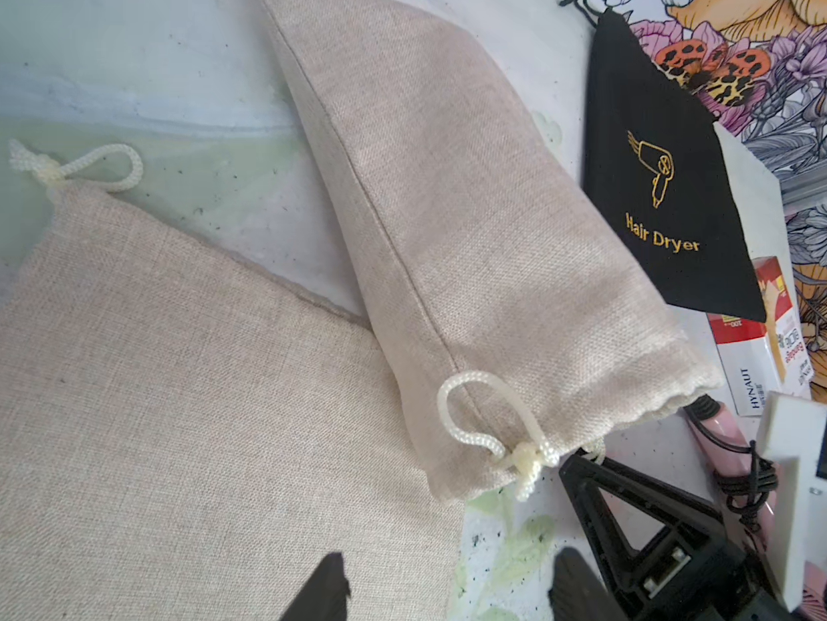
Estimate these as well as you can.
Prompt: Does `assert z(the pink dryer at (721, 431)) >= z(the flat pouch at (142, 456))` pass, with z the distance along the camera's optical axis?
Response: Yes

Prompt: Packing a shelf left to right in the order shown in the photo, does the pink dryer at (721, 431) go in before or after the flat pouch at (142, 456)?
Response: After

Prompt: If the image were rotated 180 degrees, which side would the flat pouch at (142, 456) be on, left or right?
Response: Right

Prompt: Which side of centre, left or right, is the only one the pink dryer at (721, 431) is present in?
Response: Right

